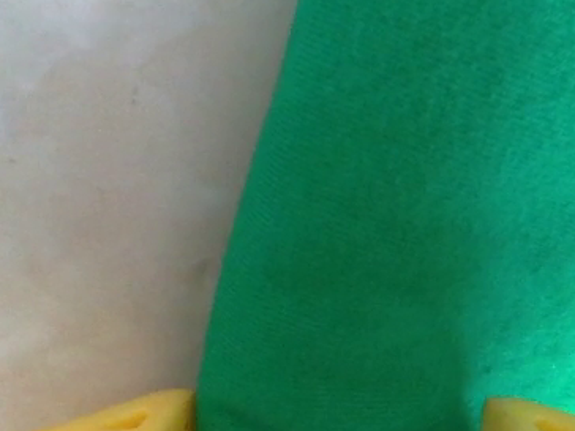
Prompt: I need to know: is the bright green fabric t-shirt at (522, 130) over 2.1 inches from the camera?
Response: yes

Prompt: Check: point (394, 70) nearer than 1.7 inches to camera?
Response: no

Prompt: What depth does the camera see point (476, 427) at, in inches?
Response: The depth is 3.8 inches.

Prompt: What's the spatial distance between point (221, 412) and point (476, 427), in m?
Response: Roughly 0.041 metres in a straight line.

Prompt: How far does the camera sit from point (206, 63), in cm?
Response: 8.8 centimetres or so.

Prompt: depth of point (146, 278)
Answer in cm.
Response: About 9.3 centimetres.

